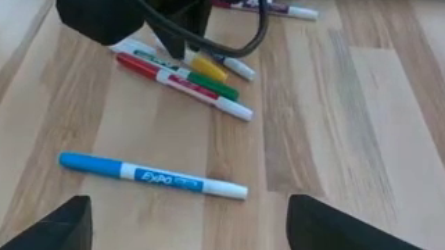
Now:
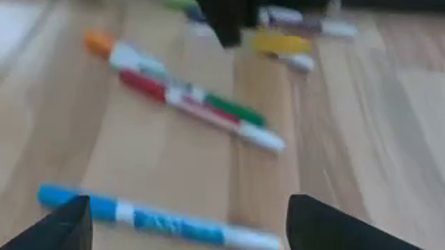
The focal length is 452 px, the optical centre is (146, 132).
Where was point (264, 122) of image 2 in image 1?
[237, 96]
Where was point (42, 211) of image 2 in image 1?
[62, 172]
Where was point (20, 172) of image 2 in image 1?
[42, 142]
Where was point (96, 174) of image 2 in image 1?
[103, 141]
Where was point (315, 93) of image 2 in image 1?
[280, 69]
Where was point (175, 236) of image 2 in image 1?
[166, 185]
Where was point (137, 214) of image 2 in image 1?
[137, 171]
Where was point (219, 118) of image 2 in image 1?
[201, 94]
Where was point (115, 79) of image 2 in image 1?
[113, 61]
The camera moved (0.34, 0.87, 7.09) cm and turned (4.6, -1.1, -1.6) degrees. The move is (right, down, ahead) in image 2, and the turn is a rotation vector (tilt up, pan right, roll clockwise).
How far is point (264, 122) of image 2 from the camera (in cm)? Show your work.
In image 1: (237, 96)
Lens distortion: small
Corrected for the turn = (237, 96) rotated by (-4.6, 1.1, 1.6) degrees = (246, 135)
Disparity in x = 246 - 264 = -18 px
Pixels from centre = 246 - 146 = 100 px
Depth = (focal length * move right - pixels from centre * move ahead) / disparity = (452 * 0.34 - 100 * 7.09) / (-18) = (153.68 - 709) / (-18) = -555.32 / (-18) = 30.9 cm
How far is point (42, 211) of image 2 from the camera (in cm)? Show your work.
In image 1: (62, 172)
Lens distortion: small
Corrected for the turn = (62, 172) rotated by (-4.6, 1.1, 1.6) degrees = (69, 206)
Disparity in x = 69 - 42 = 27 px
Pixels from centre = 69 - 146 = -77 px
Depth = (focal length * move right - pixels from centre * move ahead) / disparity = (452 * 0.34 - (-77) * 7.09) / 27 = (153.68 - (-545.93)) / 27 = 699.61 / 27 = 25.9 cm
